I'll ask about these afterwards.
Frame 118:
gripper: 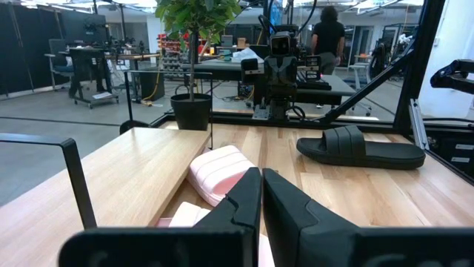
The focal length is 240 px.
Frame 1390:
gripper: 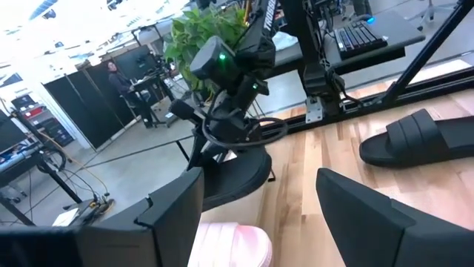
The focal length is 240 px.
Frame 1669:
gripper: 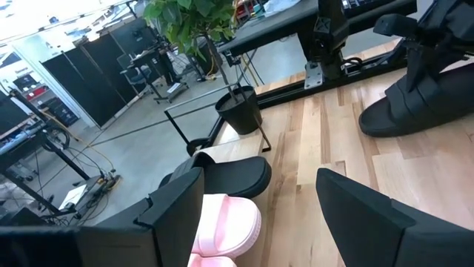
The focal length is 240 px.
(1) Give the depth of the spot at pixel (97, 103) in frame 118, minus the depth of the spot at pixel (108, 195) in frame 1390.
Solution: 0.732 m
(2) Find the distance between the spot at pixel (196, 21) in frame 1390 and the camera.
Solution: Approximately 0.512 m
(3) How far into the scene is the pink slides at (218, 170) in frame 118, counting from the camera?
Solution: Approximately 0.390 m
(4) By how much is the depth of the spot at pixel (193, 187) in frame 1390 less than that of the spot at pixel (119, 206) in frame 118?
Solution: 0.203 m
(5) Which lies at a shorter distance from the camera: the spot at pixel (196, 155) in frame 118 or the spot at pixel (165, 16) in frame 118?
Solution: The spot at pixel (196, 155) in frame 118
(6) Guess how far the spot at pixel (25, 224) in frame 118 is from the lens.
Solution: Approximately 0.265 m
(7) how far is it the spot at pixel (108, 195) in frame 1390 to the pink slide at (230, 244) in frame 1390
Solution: Approximately 3.166 m
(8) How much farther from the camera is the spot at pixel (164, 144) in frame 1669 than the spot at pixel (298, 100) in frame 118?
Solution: 2.114 m
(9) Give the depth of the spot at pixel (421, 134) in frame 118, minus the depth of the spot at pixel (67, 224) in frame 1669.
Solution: -1.882 m
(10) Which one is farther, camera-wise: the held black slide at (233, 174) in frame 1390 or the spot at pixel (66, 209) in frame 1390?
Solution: The spot at pixel (66, 209) in frame 1390
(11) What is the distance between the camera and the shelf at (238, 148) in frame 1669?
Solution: Approximately 0.572 m
